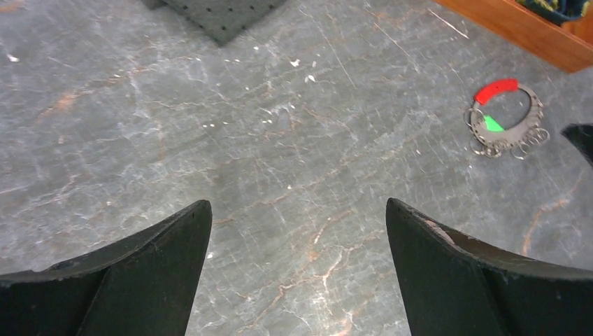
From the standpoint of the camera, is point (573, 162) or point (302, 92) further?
point (573, 162)

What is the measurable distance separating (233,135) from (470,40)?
35.2cm

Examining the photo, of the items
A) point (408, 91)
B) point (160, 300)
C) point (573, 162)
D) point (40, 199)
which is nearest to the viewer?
point (160, 300)

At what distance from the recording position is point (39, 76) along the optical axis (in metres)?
0.278

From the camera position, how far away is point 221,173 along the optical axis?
12.22 inches

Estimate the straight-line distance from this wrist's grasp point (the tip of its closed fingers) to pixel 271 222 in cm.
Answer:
17.5

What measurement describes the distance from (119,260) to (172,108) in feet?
0.846

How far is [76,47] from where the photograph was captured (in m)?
0.289

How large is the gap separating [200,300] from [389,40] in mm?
368

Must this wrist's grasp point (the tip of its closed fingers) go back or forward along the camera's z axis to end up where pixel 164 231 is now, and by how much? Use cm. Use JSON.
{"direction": "back", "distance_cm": 4.9}

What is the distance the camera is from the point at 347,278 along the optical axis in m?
0.332

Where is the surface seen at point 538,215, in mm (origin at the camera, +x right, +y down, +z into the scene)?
(326, 64, 411)

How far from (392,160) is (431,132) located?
0.223 feet

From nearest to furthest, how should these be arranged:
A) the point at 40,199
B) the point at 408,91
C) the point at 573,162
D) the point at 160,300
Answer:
the point at 160,300 < the point at 40,199 < the point at 408,91 < the point at 573,162

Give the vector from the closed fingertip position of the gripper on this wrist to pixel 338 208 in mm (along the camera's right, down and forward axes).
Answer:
(43, 26, 189)

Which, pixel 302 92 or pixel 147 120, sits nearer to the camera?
pixel 147 120

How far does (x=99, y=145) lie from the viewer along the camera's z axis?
28.5 centimetres

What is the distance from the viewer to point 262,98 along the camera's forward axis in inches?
13.00

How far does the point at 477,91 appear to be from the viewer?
40.8 centimetres

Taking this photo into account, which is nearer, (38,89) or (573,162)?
(38,89)

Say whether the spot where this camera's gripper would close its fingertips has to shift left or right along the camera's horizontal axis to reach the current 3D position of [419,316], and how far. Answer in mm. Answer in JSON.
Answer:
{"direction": "right", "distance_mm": 44}

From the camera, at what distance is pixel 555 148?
1.422 ft

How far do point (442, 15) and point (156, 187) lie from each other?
41.8cm

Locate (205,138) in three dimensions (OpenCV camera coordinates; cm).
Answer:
(-9.9, -3.1, 31.0)

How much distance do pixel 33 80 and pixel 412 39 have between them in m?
0.418

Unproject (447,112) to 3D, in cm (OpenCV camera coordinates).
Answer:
(19.0, -7.4, 39.1)

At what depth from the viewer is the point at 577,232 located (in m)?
0.426
